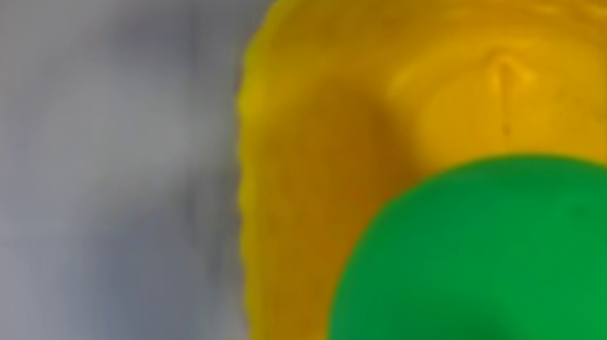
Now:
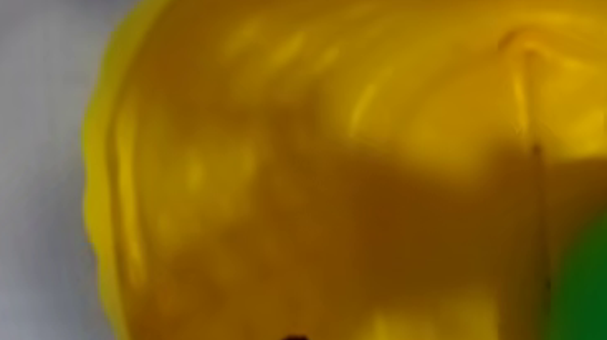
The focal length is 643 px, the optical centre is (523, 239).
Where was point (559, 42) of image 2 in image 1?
[522, 63]
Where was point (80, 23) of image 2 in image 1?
[192, 28]
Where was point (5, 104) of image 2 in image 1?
[123, 80]
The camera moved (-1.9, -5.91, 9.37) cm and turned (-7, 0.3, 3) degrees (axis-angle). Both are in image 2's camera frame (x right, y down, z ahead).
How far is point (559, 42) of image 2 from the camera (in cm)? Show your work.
In image 1: (522, 63)
Lens distortion: too large to triangulate
Estimated depth: about 19.5 cm
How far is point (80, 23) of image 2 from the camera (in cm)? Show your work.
In image 1: (192, 28)
Lens distortion: too large to triangulate
Estimated depth: about 19.2 cm
